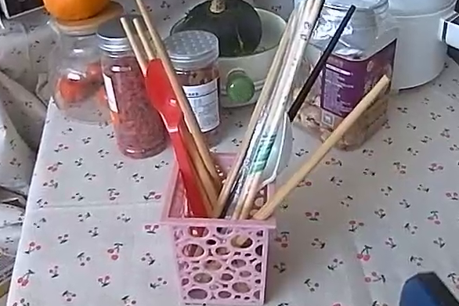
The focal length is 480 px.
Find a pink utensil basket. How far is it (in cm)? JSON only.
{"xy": [218, 256], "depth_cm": 33.4}
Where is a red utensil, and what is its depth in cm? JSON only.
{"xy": [162, 97], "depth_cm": 35.2}
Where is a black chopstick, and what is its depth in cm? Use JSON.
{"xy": [305, 89], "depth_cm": 33.9}
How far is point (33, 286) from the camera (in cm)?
39.8
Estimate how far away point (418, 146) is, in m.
0.503
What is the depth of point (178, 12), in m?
0.762
